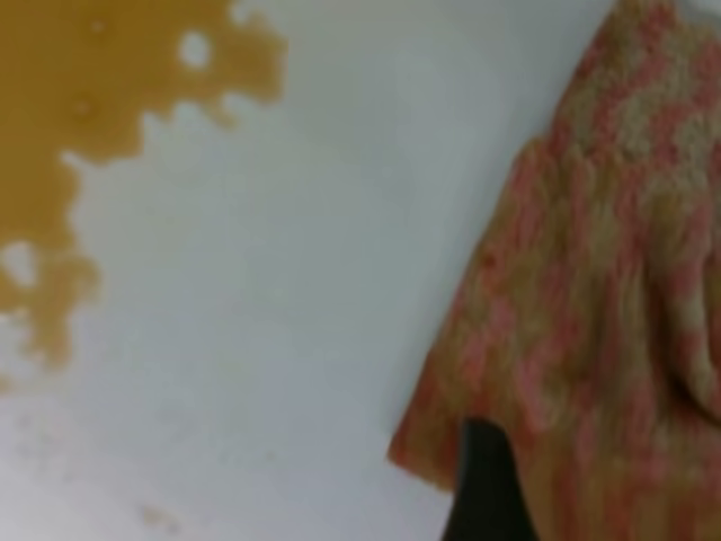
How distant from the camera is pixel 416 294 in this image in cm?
19.5

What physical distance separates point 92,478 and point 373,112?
0.130 metres

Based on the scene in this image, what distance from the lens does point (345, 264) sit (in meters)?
0.192

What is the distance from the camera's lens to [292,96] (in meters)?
0.188

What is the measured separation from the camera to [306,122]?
7.43 inches

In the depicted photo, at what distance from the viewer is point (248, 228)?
190 mm

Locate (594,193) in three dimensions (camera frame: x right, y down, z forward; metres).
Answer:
(0.063, -0.025, 0.178)

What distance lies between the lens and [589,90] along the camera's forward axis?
20.5cm

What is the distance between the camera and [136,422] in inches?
7.61

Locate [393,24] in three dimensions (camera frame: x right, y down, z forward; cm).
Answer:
(1.3, -7.5, 19.4)

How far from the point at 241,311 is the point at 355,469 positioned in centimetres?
5.5

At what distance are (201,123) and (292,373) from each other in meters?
0.073

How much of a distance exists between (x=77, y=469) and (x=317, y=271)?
87 millimetres

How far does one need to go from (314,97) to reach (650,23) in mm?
105

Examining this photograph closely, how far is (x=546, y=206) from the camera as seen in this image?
0.587 feet

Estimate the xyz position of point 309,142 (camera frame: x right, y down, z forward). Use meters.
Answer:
(-0.011, -0.041, 0.189)

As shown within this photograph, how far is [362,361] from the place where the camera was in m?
0.194

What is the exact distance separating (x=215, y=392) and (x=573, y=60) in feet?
0.458
